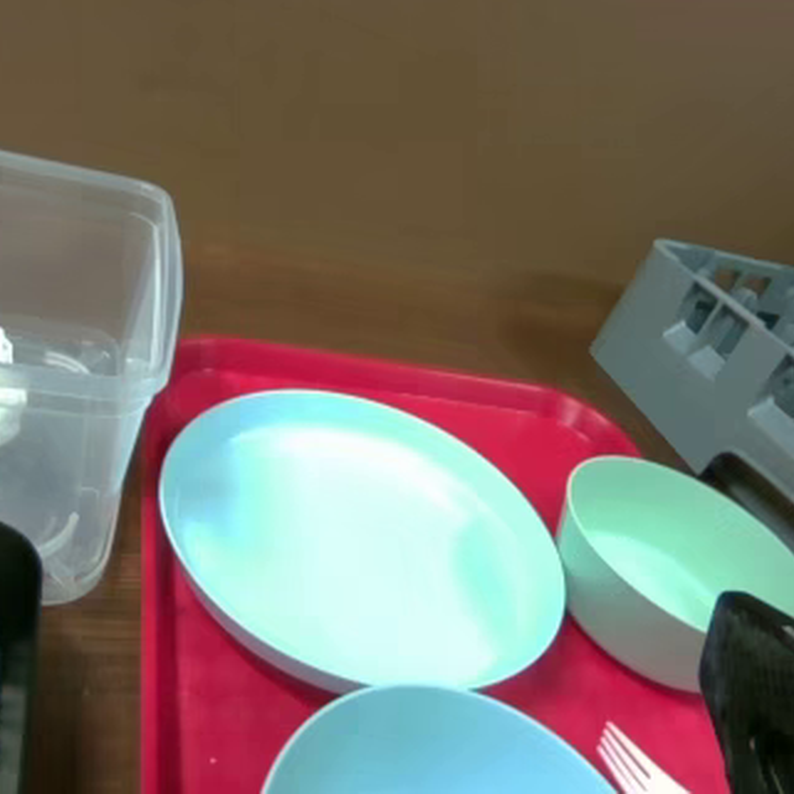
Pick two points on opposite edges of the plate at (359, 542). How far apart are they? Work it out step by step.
True size ≈ 17.5 cm
Edges: (171, 541), (550, 541)
Size in the image = 550 - 171 = 379 px
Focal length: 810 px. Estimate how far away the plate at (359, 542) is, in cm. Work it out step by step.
Depth = focal length · true size / size in the image = 810 · 17.5 / 379 = 37.4 cm
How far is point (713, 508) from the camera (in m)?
0.41
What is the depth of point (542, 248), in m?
0.68
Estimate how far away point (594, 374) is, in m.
0.61
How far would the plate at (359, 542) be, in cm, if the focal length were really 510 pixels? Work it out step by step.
Depth = focal length · true size / size in the image = 510 · 17.5 / 379 = 23.5 cm
